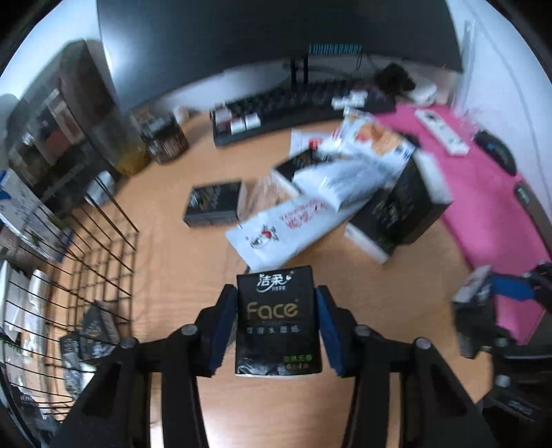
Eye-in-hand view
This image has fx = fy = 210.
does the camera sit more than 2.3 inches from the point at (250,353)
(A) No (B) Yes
B
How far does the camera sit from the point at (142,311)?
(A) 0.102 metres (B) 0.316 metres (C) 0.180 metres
C
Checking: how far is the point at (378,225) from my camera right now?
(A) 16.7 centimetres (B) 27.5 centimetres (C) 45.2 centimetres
A
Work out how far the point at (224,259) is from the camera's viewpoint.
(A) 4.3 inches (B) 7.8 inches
B
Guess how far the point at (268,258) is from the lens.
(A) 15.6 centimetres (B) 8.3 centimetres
A
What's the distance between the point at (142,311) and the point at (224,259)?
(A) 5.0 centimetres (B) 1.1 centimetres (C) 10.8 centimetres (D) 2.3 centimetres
C
